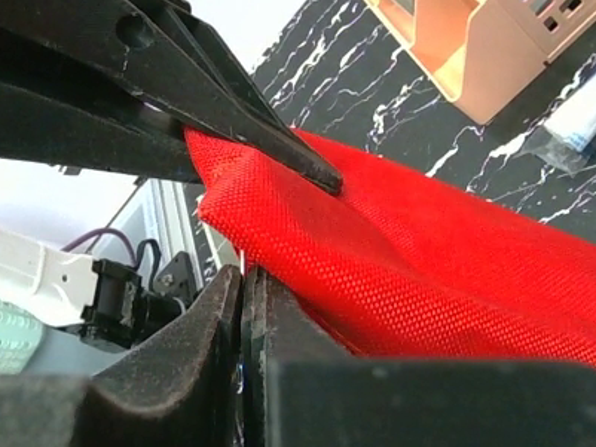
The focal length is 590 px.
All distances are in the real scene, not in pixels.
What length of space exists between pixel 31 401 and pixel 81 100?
0.133m

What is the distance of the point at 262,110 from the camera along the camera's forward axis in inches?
7.44

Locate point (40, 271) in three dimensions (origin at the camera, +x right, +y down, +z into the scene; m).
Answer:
(-0.231, 0.043, 0.517)

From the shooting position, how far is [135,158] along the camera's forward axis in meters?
0.160

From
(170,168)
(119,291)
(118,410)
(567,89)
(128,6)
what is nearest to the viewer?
(118,410)

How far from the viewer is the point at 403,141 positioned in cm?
51.7

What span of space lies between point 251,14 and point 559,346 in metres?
0.687

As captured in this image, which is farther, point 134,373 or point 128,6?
point 128,6

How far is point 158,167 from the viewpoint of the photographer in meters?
0.164

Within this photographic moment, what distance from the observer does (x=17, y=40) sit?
140mm

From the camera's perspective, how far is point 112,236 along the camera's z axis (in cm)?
91.2

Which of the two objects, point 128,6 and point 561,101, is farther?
point 561,101

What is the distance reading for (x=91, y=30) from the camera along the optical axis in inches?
5.43

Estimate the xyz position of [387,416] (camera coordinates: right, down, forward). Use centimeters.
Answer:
(0.5, 1.1, 3.3)

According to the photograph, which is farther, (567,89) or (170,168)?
(567,89)

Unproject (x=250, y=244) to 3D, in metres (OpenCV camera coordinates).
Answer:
(-0.011, 0.005, 0.133)

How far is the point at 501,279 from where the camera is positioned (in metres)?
0.160

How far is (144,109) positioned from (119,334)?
461mm

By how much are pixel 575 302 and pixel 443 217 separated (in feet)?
0.142

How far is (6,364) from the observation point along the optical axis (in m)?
0.928

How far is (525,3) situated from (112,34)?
1.097 ft

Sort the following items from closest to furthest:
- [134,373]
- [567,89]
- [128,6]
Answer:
[134,373] → [128,6] → [567,89]

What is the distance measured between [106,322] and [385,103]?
34.2 centimetres
